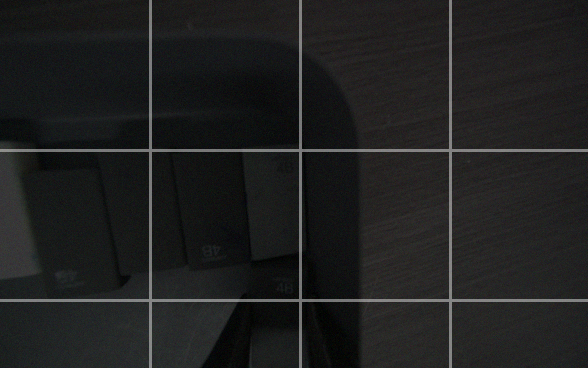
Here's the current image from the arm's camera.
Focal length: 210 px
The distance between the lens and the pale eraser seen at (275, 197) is 8.5 centimetres.
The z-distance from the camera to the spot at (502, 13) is 9.8 centimetres.
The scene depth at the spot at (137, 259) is 7.9 centimetres.
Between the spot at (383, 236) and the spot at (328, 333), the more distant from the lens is the spot at (383, 236).
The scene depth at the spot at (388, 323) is 12.2 centimetres.
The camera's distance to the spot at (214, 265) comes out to 8.3 centimetres.
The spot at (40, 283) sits 8.2 centimetres from the camera.
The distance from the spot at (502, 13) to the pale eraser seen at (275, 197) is 13.6 centimetres.
